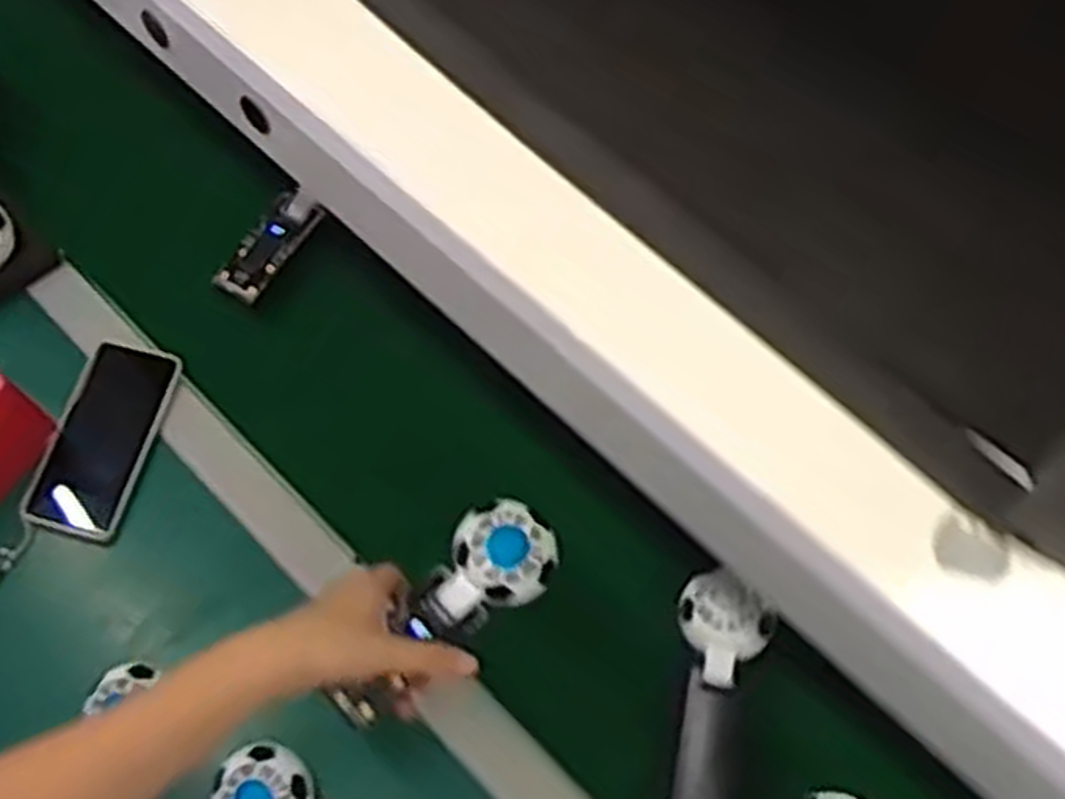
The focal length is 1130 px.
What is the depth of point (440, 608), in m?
0.692
